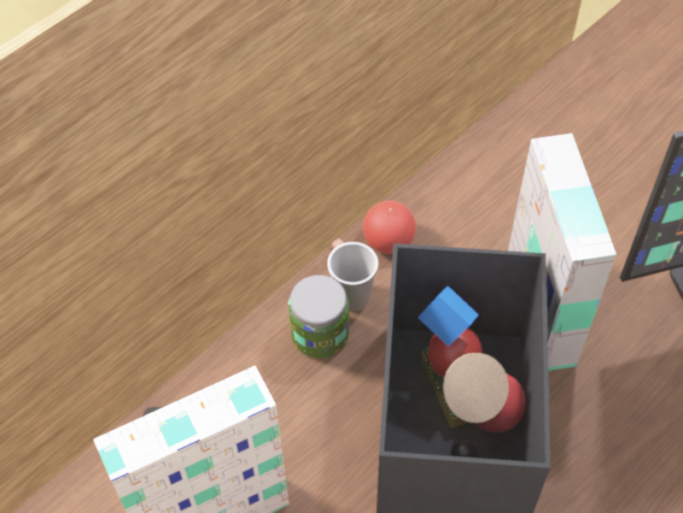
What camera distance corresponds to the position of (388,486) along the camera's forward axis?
54.74 inches

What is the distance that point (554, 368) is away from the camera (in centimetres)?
161.2

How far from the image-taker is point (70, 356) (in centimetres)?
196.5

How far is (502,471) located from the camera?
4.333ft

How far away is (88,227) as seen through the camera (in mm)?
1770

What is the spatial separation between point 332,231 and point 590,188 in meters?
1.08

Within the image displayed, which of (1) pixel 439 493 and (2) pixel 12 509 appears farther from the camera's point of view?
(2) pixel 12 509

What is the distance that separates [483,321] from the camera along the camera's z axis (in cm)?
161.2

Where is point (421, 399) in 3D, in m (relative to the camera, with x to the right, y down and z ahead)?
(0.114, 0.203, 1.589)

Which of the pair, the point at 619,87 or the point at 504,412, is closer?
the point at 504,412

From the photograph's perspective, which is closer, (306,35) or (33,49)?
(33,49)

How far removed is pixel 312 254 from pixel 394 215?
0.78m

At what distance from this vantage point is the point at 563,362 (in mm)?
1600

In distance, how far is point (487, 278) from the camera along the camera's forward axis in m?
1.52

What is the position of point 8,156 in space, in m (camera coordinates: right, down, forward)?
(-0.457, -0.137, 1.531)

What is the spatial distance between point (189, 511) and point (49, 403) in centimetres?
73.1

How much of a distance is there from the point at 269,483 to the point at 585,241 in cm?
50.0
